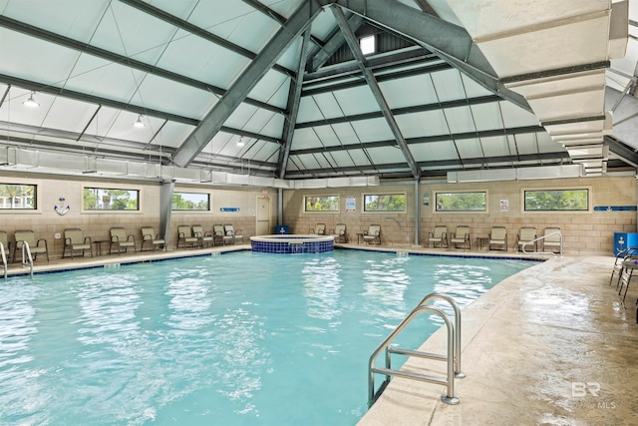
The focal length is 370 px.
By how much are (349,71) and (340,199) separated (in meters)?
6.14

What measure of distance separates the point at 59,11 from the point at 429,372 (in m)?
7.81

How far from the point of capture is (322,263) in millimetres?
10055

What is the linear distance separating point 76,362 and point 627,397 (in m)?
4.45

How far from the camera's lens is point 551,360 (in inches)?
116

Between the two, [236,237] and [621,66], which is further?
[236,237]

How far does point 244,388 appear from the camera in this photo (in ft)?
10.0

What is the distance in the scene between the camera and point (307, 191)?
16.0 metres

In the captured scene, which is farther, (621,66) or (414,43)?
(414,43)

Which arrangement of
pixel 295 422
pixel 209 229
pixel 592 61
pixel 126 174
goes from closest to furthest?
pixel 592 61 < pixel 295 422 < pixel 126 174 < pixel 209 229

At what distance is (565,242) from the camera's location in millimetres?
10805

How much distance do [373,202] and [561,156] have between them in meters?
6.30

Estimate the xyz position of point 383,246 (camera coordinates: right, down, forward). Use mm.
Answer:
(2280, 1202, 13070)

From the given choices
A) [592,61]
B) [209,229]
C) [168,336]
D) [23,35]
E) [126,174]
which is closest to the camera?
[592,61]

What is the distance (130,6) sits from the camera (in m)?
6.66

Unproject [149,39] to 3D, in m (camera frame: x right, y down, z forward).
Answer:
(-3.43, -3.50, 7.44)

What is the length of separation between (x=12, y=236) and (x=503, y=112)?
1284 centimetres

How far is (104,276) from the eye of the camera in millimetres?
8023

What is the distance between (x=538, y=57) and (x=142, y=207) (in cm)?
1191

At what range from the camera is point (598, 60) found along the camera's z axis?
2.14m

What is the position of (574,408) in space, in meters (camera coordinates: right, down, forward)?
(1.54, 1.18, 2.22)

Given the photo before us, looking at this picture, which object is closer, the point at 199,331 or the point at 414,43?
the point at 199,331

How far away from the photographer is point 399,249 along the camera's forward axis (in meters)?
12.0
